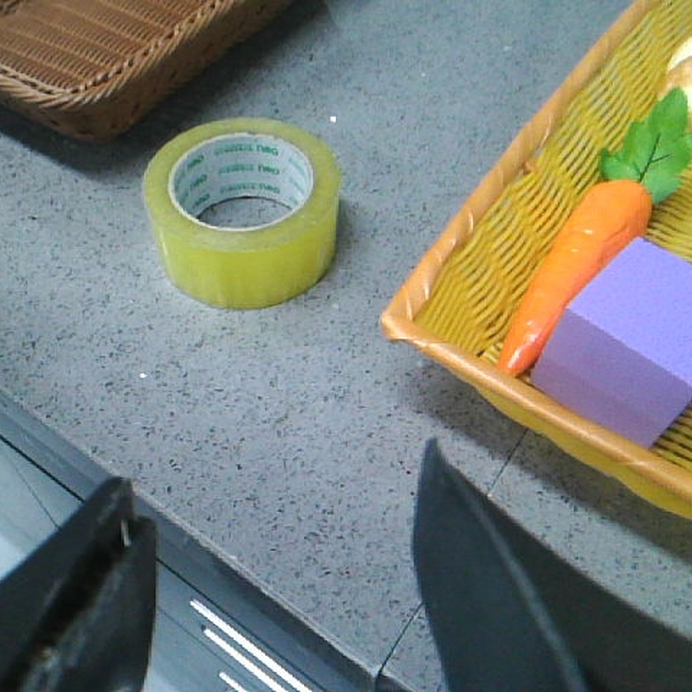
Question: After a quarter turn counterclockwise, is the tape below or above the purple block located at x=639, y=342?
Answer: Below.

Question: Sweeping across the picture rightward, which of the tape or the purple block located at x=639, y=342 gets touched last?
Answer: The purple block.

Question: Sorting objects by depth in ascending order, with depth measured from the camera, which comes first, the purple block located at x=639, y=342 or the tape?
Answer: The purple block.

Question: With y measured upward from the image's bottom edge, which of the tape or the purple block located at x=639, y=342 comes first when sorting by y ascending?
Answer: The purple block.

